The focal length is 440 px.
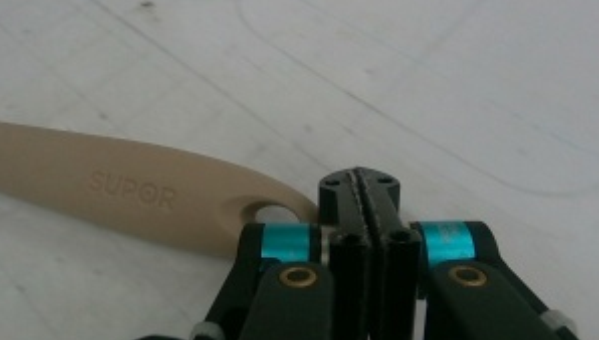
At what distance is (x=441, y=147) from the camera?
0.127m

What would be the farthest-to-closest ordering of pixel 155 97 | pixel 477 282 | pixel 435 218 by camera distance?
pixel 155 97
pixel 435 218
pixel 477 282

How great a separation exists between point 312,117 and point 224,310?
3.07 inches

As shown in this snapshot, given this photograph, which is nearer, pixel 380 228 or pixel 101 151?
pixel 380 228

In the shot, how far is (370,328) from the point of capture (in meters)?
0.079

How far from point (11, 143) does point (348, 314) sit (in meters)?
0.099

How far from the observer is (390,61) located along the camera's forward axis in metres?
0.146

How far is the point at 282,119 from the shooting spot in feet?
0.444

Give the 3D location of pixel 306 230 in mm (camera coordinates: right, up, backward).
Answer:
(1, -11, -82)

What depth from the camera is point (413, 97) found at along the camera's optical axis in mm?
137

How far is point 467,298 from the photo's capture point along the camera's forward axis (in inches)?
2.46

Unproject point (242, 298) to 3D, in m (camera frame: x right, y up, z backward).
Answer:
(-0.009, -0.021, -0.071)

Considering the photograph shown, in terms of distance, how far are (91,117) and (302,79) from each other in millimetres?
68

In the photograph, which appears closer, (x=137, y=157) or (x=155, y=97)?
(x=137, y=157)

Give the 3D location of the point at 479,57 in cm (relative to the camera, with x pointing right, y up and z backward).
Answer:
(6.0, 3.7, -14.5)

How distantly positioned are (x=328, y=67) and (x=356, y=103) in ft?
0.059

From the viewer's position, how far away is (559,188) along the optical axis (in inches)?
4.64

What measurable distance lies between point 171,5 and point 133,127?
0.188 ft

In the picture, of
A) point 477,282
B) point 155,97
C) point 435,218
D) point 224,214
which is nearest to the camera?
point 477,282

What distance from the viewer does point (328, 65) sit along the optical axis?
14.6 cm

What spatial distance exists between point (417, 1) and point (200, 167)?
112 millimetres

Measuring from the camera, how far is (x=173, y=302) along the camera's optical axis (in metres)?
0.106

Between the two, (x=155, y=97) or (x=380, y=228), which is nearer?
(x=380, y=228)
